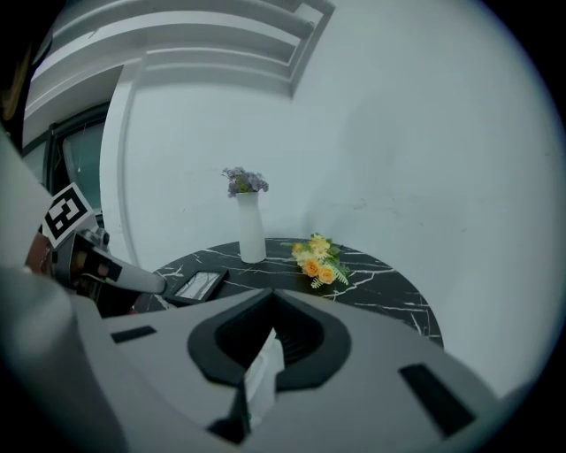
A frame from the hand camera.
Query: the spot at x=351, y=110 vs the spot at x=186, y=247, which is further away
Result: Of the spot at x=351, y=110 and the spot at x=186, y=247, the camera is farther from the spot at x=186, y=247.
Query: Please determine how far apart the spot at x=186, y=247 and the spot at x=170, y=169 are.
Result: The spot at x=170, y=169 lies at a distance from the spot at x=186, y=247 of about 377 mm.
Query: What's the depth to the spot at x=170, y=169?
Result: The spot at x=170, y=169 appears at a camera distance of 486 mm.
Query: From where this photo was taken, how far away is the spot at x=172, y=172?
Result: Seen from the camera, the spot at x=172, y=172 lies at a depth of 493 mm.
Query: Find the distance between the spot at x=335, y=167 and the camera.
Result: The estimated depth of the spot at x=335, y=167 from the camera is 538 mm.
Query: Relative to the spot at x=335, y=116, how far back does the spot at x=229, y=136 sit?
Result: The spot at x=229, y=136 is farther from the camera than the spot at x=335, y=116 by 118 mm.
